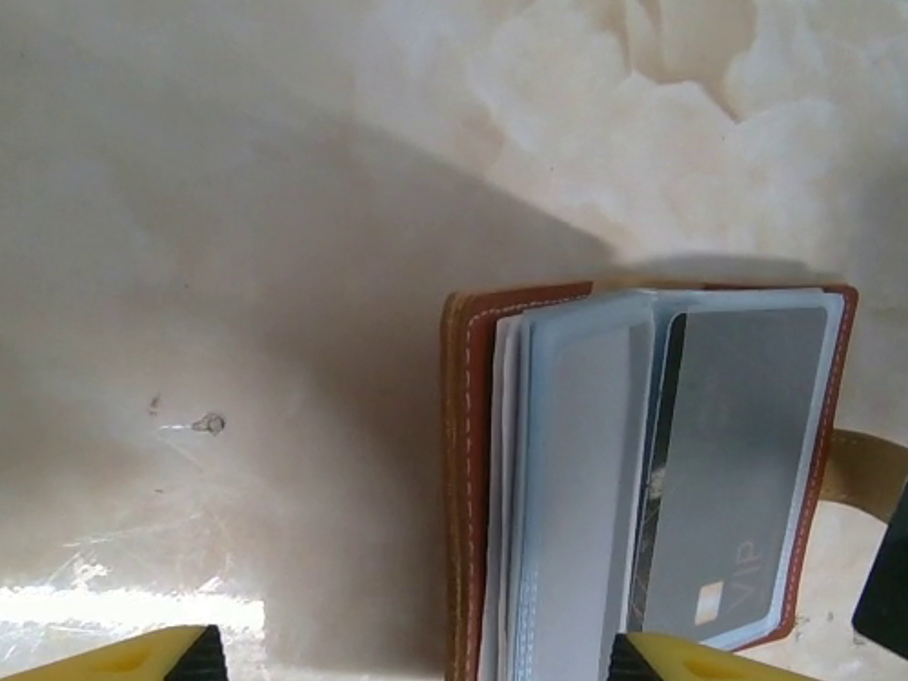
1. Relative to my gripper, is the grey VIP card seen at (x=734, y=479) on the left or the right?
right
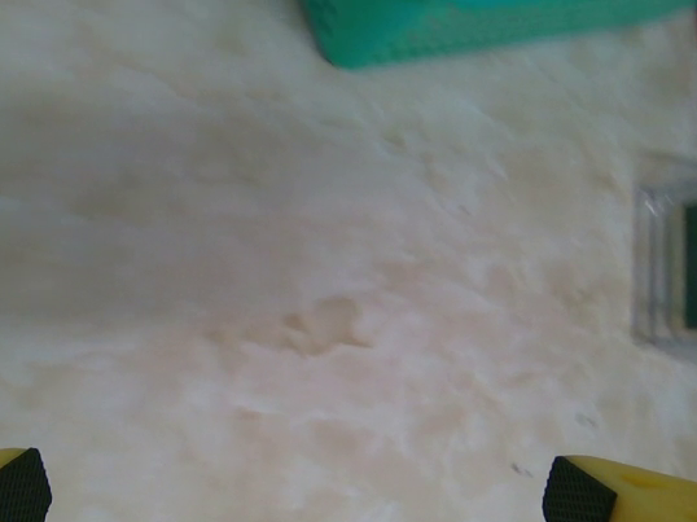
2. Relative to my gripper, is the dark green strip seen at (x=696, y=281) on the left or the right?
right
